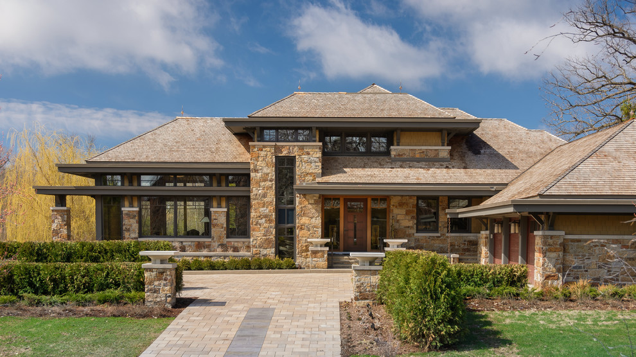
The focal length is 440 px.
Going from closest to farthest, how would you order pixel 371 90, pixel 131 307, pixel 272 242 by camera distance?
pixel 131 307 < pixel 272 242 < pixel 371 90

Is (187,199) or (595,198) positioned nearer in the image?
(595,198)

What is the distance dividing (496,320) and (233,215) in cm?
1288

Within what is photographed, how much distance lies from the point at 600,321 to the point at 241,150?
15574 millimetres

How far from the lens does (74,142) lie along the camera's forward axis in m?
24.9

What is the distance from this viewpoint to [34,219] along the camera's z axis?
74.2 ft

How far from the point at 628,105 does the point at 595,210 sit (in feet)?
33.1

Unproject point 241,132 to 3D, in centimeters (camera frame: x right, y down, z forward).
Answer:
(-368, -220, 2097)

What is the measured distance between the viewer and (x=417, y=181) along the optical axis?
18.1 meters

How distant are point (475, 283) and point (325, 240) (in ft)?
23.3

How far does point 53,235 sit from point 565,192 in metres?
19.5

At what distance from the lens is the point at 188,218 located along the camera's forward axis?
19.5 m

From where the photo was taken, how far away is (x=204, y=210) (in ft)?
64.0

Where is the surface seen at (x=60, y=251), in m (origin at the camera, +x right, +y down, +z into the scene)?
(-8.49, 2.40, 14.41)

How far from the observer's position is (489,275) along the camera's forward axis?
11.0 meters

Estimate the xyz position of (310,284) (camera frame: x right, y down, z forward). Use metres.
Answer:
(-0.23, 3.35, 13.79)

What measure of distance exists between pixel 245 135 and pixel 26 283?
40.5 ft

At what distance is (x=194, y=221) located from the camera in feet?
64.0

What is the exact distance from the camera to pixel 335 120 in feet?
59.4

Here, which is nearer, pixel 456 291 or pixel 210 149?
pixel 456 291

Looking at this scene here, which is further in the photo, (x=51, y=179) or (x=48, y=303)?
(x=51, y=179)

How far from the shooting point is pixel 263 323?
30.1 ft

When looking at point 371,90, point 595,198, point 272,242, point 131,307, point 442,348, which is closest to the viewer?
point 442,348
